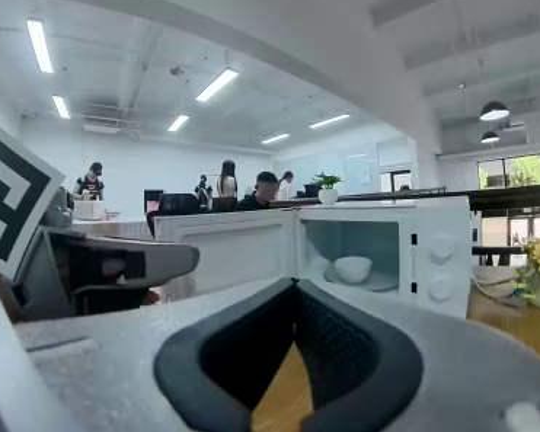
Question: what is distance between pixel (220, 80) and the bowl seen at (351, 269)
No need to be exact. Reply in plain English.
Answer: They're about 336 cm apart.

Question: Work out how far pixel (227, 80) is from pixel (319, 288). No need to be exact. Reply in plain English.
Answer: roughly 355 cm

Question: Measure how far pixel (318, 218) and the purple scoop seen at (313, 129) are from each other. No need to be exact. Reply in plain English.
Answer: This photo doesn't show any purple scoop.

